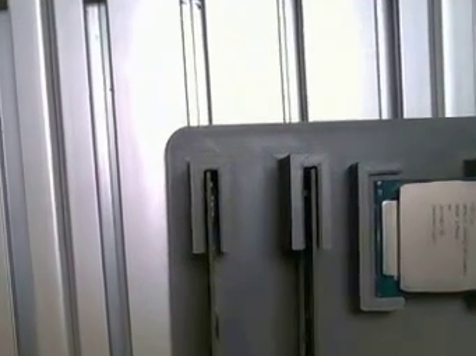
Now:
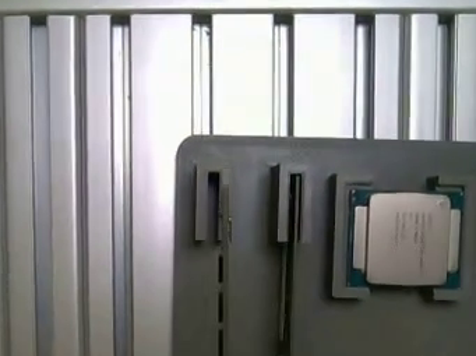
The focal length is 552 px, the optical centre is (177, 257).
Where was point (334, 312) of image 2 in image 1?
[363, 325]
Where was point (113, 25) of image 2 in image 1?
[87, 3]
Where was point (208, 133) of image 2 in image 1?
[206, 122]
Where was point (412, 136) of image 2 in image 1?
[448, 110]
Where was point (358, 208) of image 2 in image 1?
[385, 203]
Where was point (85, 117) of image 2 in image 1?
[59, 113]
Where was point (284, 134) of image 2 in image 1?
[295, 118]
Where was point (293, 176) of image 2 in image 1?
[307, 169]
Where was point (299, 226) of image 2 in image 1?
[317, 229]
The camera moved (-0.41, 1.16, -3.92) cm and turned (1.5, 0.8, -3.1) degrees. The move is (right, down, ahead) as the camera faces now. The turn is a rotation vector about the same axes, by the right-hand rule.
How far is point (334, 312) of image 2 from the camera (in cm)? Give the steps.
Match in image 1: (363, 325)
Lens distortion: small
Without the rotation = (363, 325) rotated by (-1.5, -0.8, 3.1) degrees = (351, 349)
Shift in y = 349 - 312 = 37 px
Pixels from centre = 349 - 257 = 92 px
Depth = (focal length × move down - pixels from centre × move ahead) / shift = (552 × 1.16 - 92 × (-3.92)) / 37 = (640.32 - (-360.64)) / 37 = 1000.96 / 37 = 27.1 cm
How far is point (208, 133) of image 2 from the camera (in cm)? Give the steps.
Match in image 1: (206, 122)
Lens distortion: small
Without the rotation = (206, 122) rotated by (-1.5, -0.8, 3.1) degrees = (205, 139)
Shift in y = 139 - 133 = 6 px, too small to triangulate
Estimated depth ≈ 27.0 cm
